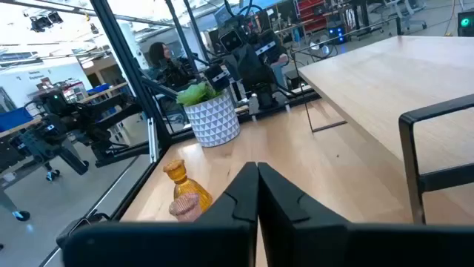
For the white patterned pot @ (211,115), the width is 12.2 cm.
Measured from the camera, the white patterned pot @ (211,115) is 62.4 cm away.
